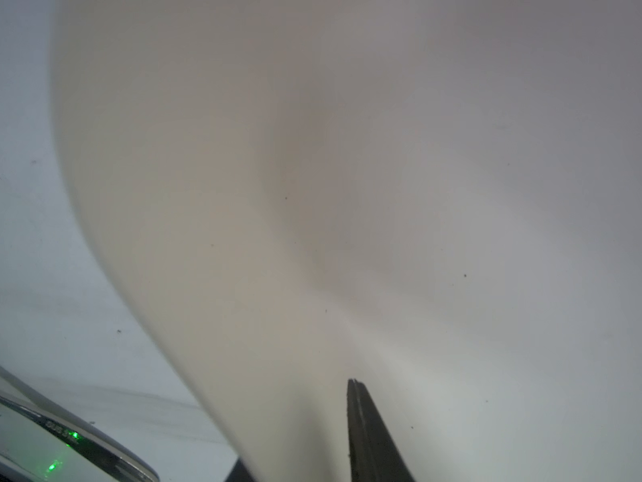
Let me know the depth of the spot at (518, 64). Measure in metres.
0.117 metres.
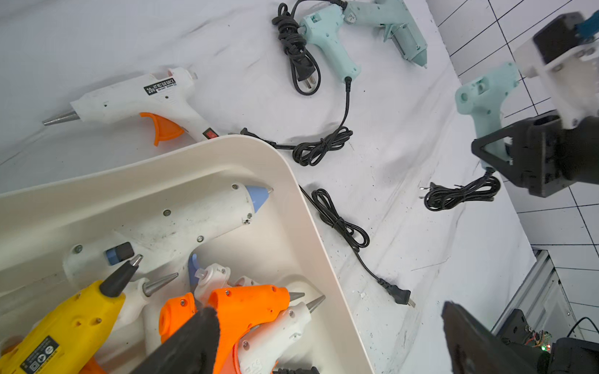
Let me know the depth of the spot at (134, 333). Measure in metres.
0.221 metres.
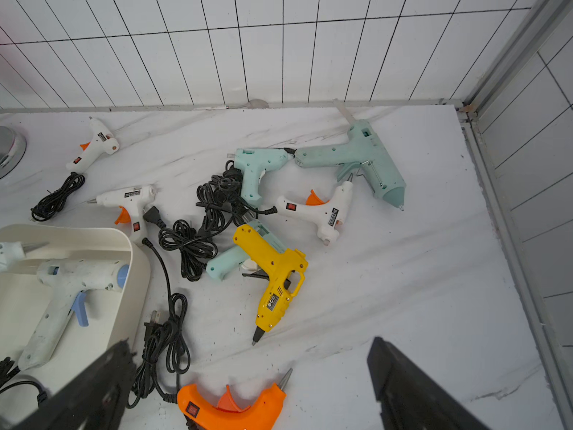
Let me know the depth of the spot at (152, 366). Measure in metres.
0.298 metres.
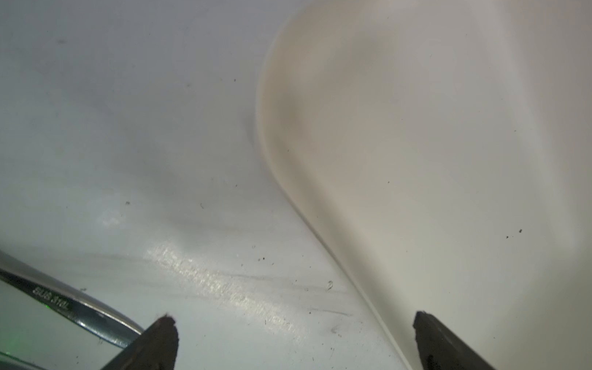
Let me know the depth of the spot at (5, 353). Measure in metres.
0.144 metres.
